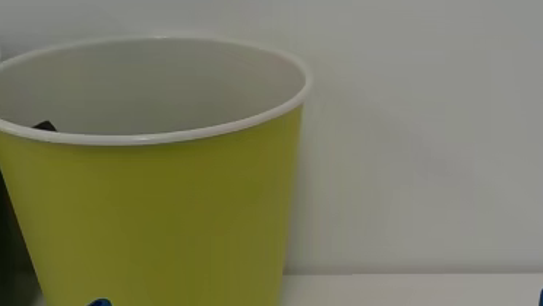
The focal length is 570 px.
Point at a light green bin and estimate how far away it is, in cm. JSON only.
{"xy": [156, 261], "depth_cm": 32.2}
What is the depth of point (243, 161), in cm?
31.4
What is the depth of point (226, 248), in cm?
34.0
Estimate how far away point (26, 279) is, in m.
0.509
